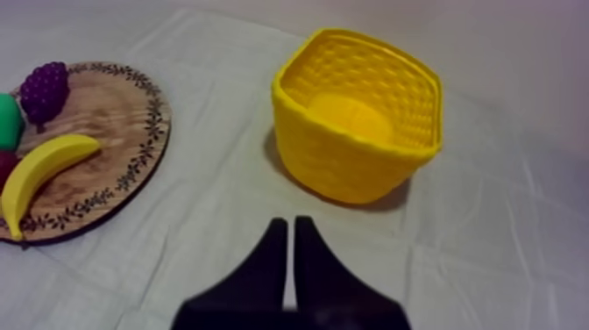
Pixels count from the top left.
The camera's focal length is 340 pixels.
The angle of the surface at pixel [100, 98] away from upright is 84 deg.
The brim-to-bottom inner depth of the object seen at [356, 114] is 10.7 cm.
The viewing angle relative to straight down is 42 deg.
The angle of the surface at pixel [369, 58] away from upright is 6 deg.
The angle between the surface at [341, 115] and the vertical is 85 deg.
